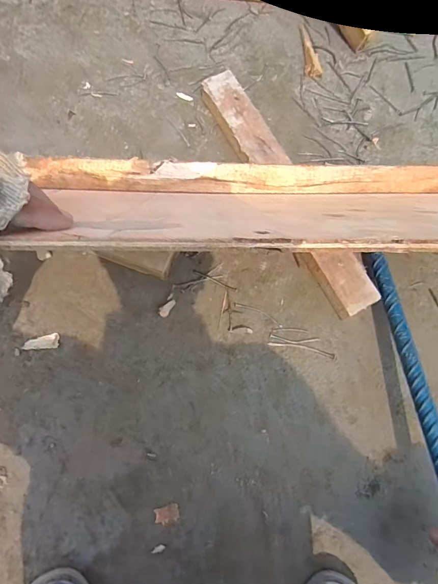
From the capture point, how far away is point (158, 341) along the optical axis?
563 mm

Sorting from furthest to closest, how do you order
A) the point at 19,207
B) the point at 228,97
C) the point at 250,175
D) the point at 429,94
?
the point at 429,94
the point at 228,97
the point at 250,175
the point at 19,207

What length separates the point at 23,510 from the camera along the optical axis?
1.626ft

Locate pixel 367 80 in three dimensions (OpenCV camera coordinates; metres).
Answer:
(0.278, -0.395, 0.717)

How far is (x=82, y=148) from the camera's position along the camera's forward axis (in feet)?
2.165

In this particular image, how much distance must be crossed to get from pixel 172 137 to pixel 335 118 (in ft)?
0.960

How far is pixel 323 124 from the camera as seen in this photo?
2.242 ft

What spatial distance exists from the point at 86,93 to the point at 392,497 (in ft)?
2.661

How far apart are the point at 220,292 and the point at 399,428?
31.8 centimetres

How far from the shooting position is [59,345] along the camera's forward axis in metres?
0.561

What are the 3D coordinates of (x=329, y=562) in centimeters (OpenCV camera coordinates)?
(14.2, 34.7, 49.4)

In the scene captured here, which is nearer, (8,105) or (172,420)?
(172,420)

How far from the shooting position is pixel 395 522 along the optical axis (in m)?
0.505

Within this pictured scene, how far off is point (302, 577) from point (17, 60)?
96.2cm

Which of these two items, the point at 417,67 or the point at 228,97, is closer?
the point at 228,97

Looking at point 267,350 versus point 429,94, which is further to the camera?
point 429,94

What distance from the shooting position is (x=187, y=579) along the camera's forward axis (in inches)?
18.80

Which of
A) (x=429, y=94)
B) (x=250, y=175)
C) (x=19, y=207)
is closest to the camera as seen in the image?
(x=19, y=207)

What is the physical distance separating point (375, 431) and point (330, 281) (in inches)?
8.58

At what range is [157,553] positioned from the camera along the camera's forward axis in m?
0.487

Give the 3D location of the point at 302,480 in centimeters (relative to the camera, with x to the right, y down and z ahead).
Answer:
(11.2, 25.3, 51.7)

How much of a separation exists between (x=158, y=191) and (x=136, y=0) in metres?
0.524

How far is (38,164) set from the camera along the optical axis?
49.1 cm
